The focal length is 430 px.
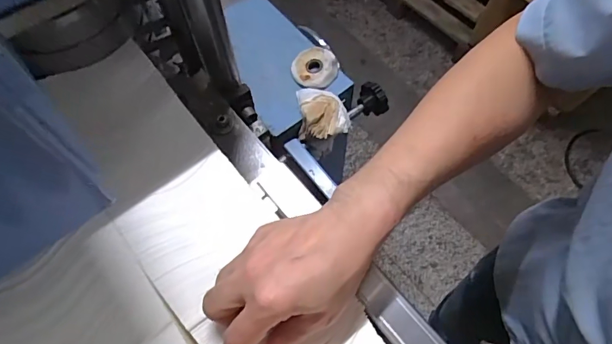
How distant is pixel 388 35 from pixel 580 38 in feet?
4.622

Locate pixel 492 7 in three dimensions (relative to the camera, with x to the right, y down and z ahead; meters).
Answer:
(0.608, -0.538, 1.355)

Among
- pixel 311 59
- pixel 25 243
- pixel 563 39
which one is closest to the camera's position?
pixel 563 39

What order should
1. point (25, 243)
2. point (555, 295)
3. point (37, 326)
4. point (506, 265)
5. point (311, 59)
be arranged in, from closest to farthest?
point (37, 326) → point (25, 243) → point (555, 295) → point (506, 265) → point (311, 59)

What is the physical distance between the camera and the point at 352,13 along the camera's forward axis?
1698mm

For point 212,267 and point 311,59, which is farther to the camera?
point 311,59

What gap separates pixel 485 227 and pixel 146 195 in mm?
1174

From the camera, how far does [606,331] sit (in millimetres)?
329

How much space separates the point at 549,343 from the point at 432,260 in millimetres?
827

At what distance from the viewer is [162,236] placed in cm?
38.3

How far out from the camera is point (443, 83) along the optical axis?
1.194 feet

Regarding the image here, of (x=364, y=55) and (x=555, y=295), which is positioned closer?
(x=555, y=295)

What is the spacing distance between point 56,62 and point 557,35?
45.9cm

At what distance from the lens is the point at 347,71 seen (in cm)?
158.9

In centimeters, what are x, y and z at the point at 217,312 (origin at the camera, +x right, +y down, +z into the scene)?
(-6.3, 10.1, 31.7)

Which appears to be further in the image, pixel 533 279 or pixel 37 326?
pixel 533 279

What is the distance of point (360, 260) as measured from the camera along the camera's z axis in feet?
1.002

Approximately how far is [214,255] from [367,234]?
5.73 inches

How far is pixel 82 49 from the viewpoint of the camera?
458 mm

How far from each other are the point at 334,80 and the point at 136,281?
44.0 centimetres

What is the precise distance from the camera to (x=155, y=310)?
0.356m

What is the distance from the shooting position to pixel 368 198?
0.310 metres

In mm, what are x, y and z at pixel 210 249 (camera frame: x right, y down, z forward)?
(-82, 67, 383)
